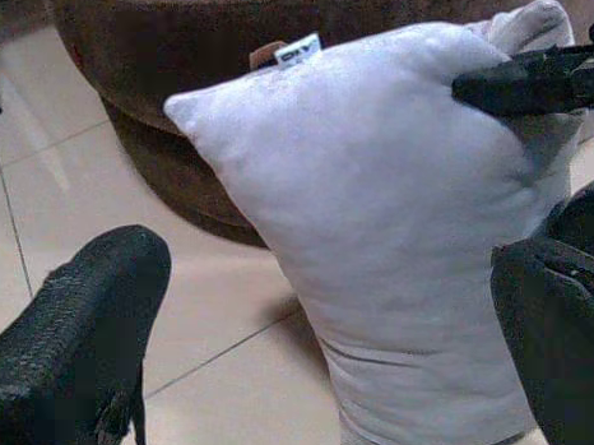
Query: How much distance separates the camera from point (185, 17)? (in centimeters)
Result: Around 42.0 centimeters.
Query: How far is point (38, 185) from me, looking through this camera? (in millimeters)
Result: Around 835 millimeters.
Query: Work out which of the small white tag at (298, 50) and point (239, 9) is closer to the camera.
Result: The small white tag at (298, 50).
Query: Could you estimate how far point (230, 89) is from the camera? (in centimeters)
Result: Around 33.6 centimeters.
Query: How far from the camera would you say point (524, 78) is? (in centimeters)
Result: Around 28.1 centimeters.
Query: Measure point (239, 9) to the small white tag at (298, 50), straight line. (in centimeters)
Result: Around 10.1 centimeters.
